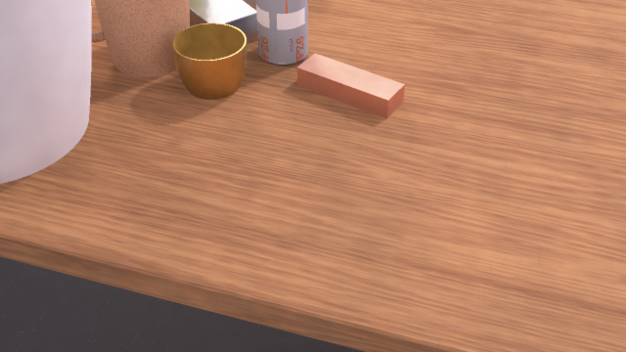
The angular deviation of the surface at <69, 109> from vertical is 11°.
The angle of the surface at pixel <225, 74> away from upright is 5°.
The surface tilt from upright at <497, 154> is 90°.
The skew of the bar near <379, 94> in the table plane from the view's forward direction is 57°.
